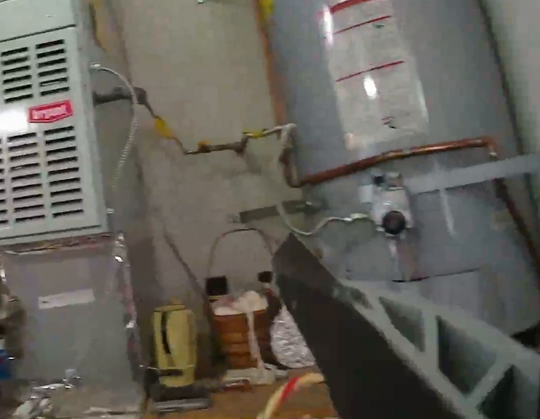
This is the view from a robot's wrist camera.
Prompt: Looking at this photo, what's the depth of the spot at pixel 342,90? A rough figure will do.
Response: about 1.3 m

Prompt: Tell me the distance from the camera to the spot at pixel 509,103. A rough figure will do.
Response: about 1.5 m

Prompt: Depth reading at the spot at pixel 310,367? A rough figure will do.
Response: about 1.4 m

